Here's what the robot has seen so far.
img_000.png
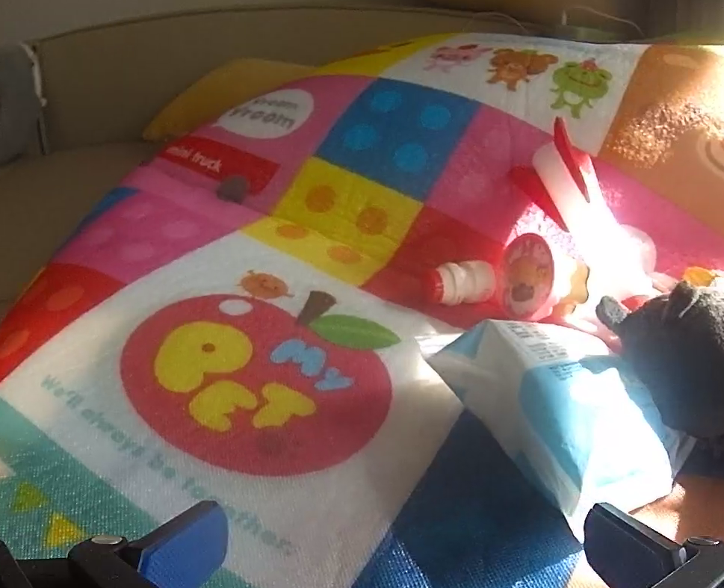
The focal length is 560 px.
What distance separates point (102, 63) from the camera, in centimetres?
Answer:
It's about 105 centimeters away.
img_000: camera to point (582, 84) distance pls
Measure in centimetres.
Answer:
It's 41 centimeters away.
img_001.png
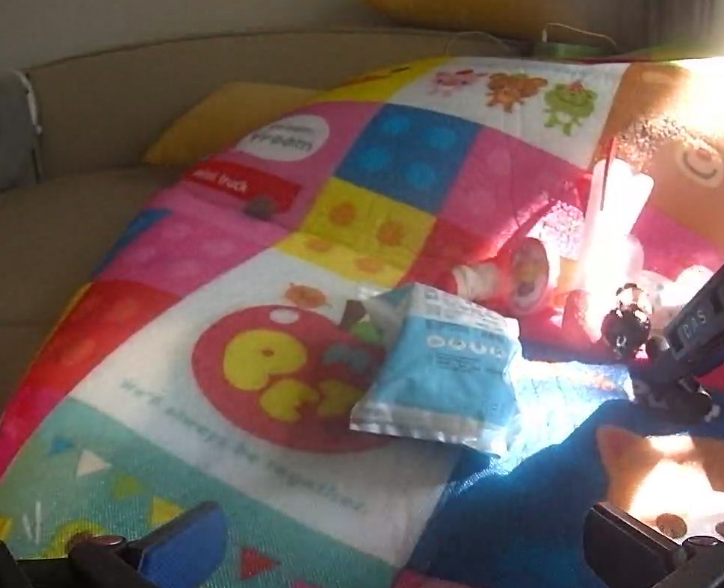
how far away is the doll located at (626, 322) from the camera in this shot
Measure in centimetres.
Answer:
The camera is 34 centimeters from the doll located at (626, 322).
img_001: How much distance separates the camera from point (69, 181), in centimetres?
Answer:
Point (69, 181) sits about 111 centimeters away.
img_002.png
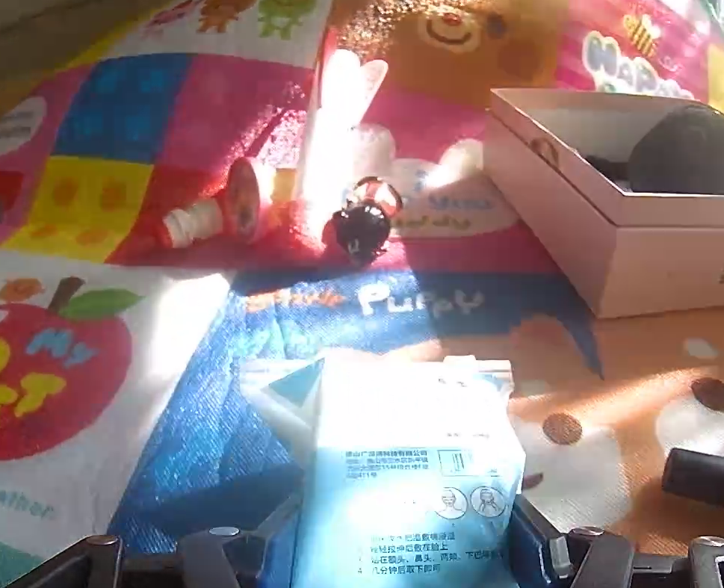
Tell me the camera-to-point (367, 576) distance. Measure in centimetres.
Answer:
I'd say 11 centimeters.
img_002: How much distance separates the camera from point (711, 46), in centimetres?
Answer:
Point (711, 46) sits about 49 centimeters away.
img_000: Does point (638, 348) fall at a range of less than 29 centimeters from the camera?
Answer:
Yes.
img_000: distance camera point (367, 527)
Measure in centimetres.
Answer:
About 20 centimeters from the camera.
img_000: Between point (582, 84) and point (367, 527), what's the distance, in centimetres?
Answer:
Best guess: 38 centimeters.
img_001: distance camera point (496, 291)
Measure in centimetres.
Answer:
That's 39 centimeters.
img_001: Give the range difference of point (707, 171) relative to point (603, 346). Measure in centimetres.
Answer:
About 8 centimeters further away.
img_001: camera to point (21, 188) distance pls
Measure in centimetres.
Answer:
Somewhere near 112 centimeters.
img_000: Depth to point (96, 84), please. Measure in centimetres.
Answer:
It's 107 centimeters away.
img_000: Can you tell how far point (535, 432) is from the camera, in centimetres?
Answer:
It's roughly 20 centimeters from the lens.
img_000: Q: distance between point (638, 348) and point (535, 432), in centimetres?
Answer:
I'd say 7 centimeters.
